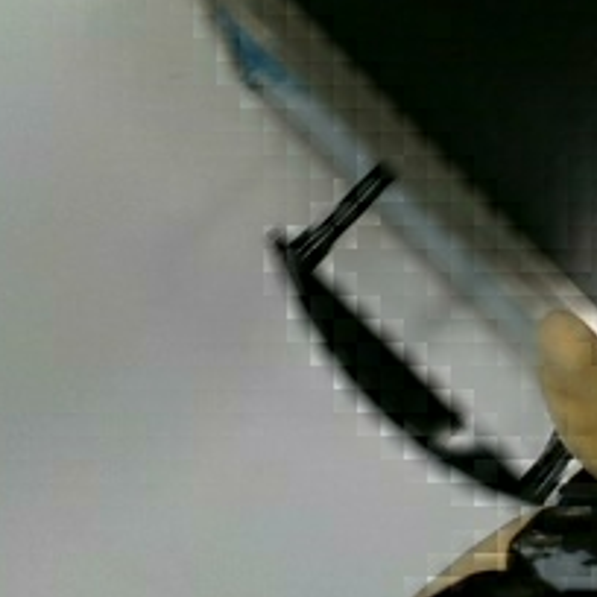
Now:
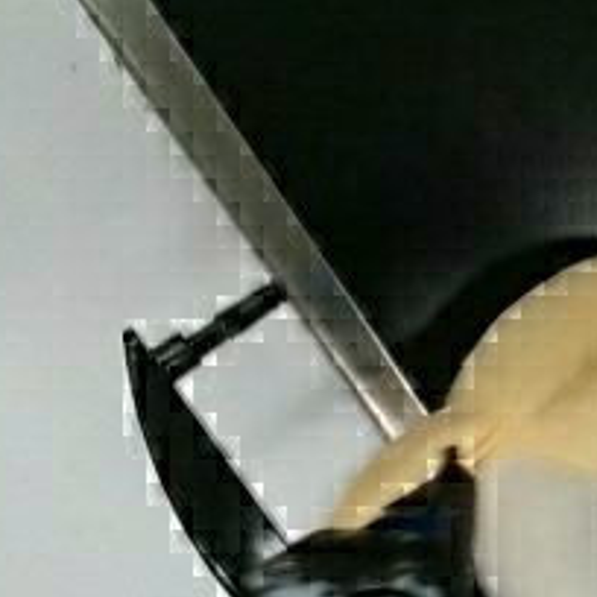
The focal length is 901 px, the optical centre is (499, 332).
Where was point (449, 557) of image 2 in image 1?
on the gripper
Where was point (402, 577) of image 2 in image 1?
on the gripper
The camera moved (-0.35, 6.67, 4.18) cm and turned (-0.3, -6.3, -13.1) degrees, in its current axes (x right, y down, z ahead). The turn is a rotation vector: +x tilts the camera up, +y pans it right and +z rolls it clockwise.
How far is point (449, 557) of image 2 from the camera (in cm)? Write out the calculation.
Same point in image 1: it moves with the camera, so can't triangulate
Depth by eye ≈ 12.0 cm
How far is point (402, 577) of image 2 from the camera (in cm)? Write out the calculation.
Same point in image 1: it moves with the camera, so can't triangulate
Depth by eye ≈ 11.0 cm
